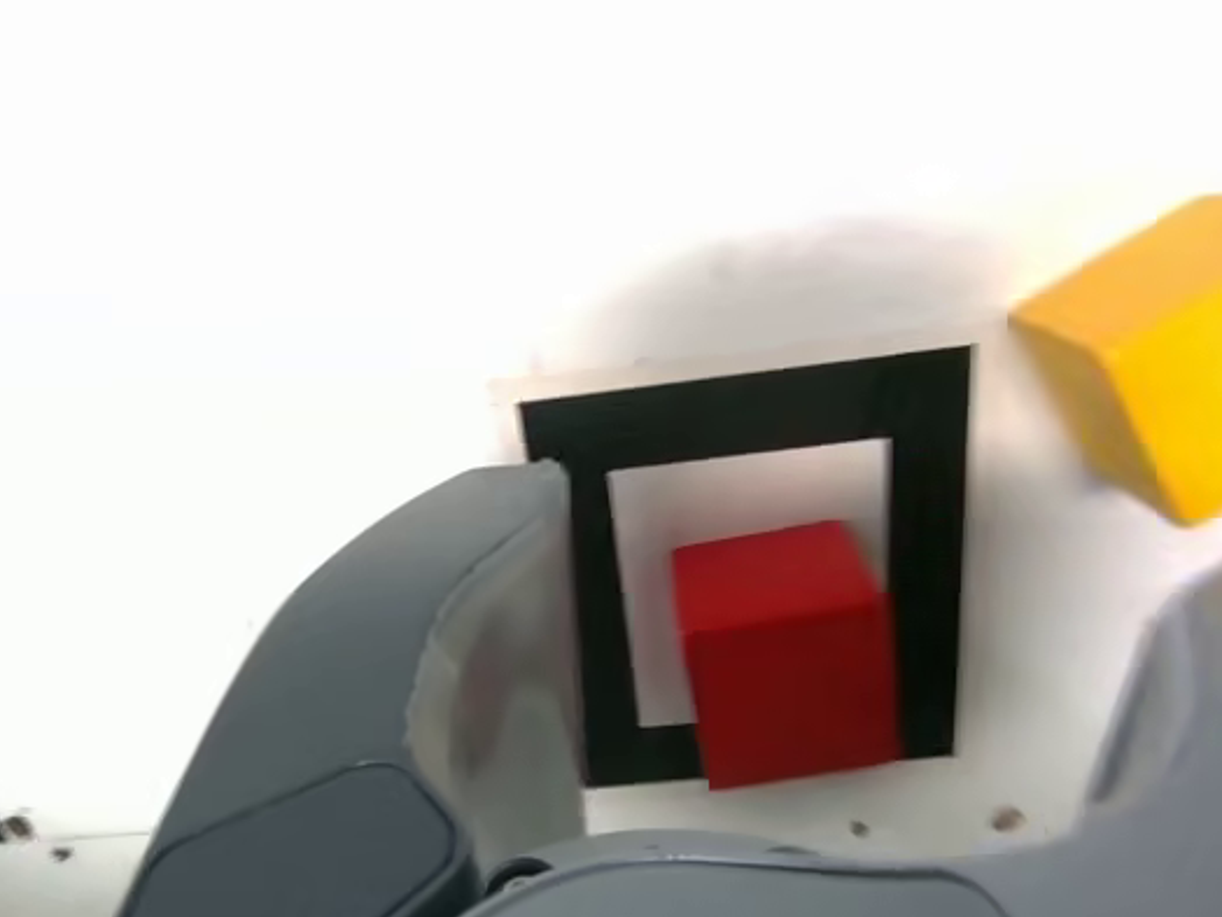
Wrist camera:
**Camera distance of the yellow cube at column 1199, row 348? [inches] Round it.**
6 inches

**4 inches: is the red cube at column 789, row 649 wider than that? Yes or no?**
no

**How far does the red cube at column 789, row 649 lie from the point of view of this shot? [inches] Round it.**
7 inches

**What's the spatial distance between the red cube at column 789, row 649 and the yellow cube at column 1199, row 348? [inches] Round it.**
3 inches

